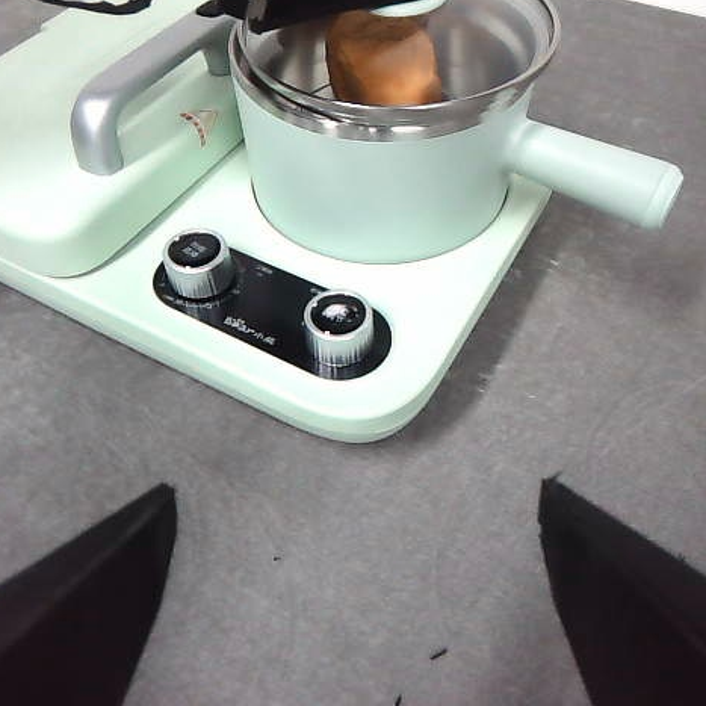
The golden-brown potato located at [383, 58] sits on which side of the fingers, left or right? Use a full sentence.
Horizontally, the golden-brown potato located at [383, 58] is offset from the gripper to the right.

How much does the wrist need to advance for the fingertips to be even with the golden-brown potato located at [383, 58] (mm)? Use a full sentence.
The forward offset of the golden-brown potato located at [383, 58] from the gripper's fingertips along the gripper's axis is 269 millimeters.

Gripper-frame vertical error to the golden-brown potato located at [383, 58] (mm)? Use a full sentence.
In the gripper frame, the vertical correction needed to align with the golden-brown potato located at [383, 58] is 80 millimeters up.

